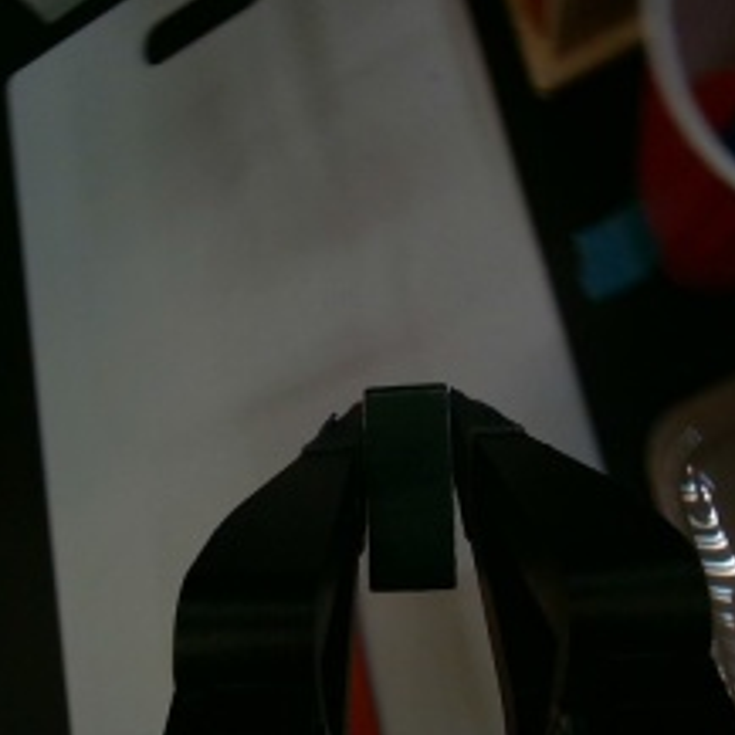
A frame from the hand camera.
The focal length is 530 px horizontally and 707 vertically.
Q1. What depth does the camera see pixel column 601, row 577 at? (Unit: centimeters) A rough figure will do. Leave out the unit.
A1. 7

Q2. What depth does the camera see the metal cutter seen at column 726, row 574 at? (Unit: centimeters) A rough figure will do. Leave out the unit.
A2. 20

Q3. What depth does the camera see pixel column 143, row 475 at? (Unit: centimeters) A rough figure will do. Leave out the unit.
A3. 28

Q4. What depth does the camera see pixel column 563, row 306 at? (Unit: centimeters) A rough figure will do. Leave out the unit.
A4. 23

